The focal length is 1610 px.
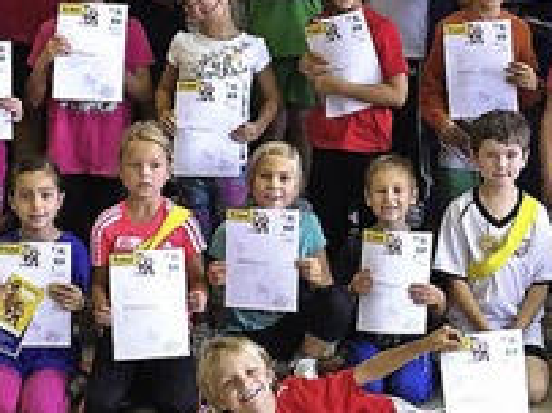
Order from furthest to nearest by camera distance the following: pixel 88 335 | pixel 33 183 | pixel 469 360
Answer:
pixel 88 335 > pixel 33 183 > pixel 469 360

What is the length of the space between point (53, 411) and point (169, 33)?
4.86 feet

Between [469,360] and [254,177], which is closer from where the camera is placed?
[469,360]

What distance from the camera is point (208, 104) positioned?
16.3 feet

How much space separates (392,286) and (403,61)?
861mm

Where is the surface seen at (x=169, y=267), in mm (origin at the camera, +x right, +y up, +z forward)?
(-290, -167, 4450)

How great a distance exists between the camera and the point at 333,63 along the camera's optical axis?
16.4ft

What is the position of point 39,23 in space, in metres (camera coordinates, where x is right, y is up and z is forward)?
(-0.79, 0.61, 5.42)

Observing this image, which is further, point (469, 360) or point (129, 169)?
point (129, 169)

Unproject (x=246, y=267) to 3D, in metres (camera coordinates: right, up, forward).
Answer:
(-0.08, -0.17, 4.62)

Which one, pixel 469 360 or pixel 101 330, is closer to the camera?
pixel 469 360

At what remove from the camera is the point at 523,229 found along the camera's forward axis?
185 inches

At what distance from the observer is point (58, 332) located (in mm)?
4633

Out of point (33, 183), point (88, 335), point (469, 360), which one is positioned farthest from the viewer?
point (88, 335)

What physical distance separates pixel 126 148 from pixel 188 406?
0.76 meters

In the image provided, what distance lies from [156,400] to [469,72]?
1.40 metres

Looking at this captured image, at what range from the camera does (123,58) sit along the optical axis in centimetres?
505

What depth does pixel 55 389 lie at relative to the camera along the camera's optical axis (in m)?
4.58

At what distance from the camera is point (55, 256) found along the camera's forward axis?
4.55 meters

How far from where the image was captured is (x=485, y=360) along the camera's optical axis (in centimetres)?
380

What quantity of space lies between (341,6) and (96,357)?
51.3 inches

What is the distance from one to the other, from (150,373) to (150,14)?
135cm

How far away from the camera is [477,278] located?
186 inches
